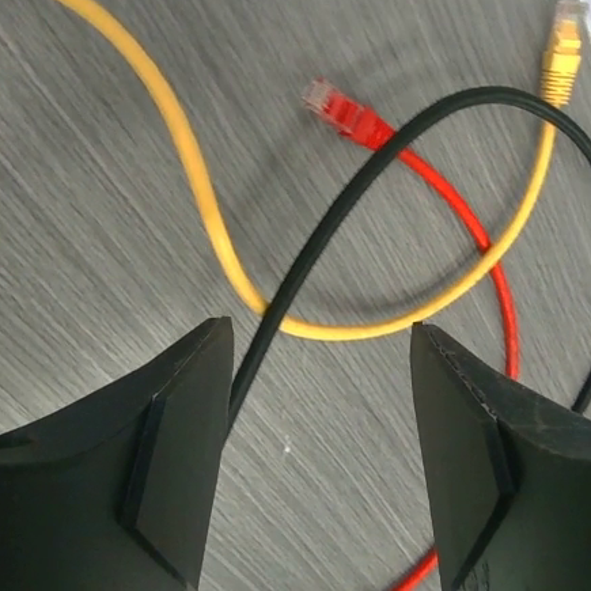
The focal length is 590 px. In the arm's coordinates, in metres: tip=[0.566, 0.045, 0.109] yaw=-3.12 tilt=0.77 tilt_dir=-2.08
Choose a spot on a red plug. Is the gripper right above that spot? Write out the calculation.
Red plug: pixel (348, 116)
Where the gripper would land: (252, 290)
Error right in the picture ≈ 0.047 m
Error up in the picture ≈ 0.056 m
Picture right, in the arm's axes = (cos(yaw), sin(yaw)) = (cos(-3.12), sin(-3.12)) = (-1.000, -0.022)
Picture up, in the arm's axes = (-sin(yaw), cos(yaw)) = (0.022, -1.000)
Move = error right × picture right + error up × picture up = 0.047 × (-1.000, -0.022) + 0.056 × (0.022, -1.000) = (-0.046, -0.057) m
New position = tip + move = (0.566, 0.045) + (-0.046, -0.057) = (0.520, -0.012) m
Length of the move = √((-0.046)² + (-0.057)²) = 0.073 m
Lined up (within 0.02 m)? 0.073 ≥ 0.02, so no
